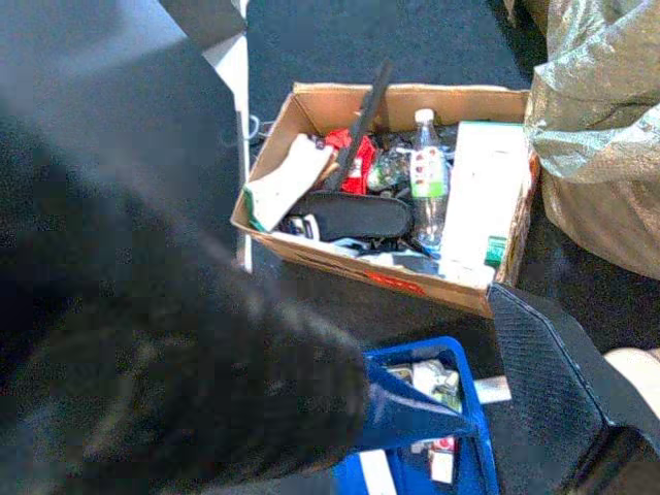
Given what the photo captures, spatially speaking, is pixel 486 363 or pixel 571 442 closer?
pixel 571 442

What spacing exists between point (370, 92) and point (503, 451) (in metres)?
0.598

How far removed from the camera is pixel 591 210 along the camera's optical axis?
516 millimetres

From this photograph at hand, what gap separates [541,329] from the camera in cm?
8.4

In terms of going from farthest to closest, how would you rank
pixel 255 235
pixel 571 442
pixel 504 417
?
pixel 255 235, pixel 504 417, pixel 571 442

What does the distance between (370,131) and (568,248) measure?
16.25 inches

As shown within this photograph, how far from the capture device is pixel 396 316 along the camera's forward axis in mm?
742

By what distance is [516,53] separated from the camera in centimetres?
83.7

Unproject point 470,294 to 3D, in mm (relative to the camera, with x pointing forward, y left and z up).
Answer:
(597, -203, -74)

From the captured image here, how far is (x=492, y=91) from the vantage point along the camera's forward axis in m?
0.618

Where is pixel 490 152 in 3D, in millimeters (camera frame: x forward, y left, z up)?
(621, -240, 135)

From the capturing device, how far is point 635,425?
0.218ft

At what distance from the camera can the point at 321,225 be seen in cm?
74.5

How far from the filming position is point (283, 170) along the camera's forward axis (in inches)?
30.75

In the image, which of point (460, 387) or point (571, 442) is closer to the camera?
point (571, 442)

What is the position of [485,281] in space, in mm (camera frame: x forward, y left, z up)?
(586, -219, -54)

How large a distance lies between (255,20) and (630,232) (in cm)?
111.9

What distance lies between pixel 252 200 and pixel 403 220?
10.79 inches

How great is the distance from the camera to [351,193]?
0.735 meters

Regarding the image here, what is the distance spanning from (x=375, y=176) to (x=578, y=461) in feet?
2.295

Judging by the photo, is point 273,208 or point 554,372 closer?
point 554,372

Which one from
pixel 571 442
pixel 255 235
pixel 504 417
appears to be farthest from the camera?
pixel 255 235

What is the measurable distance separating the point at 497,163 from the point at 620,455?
602mm
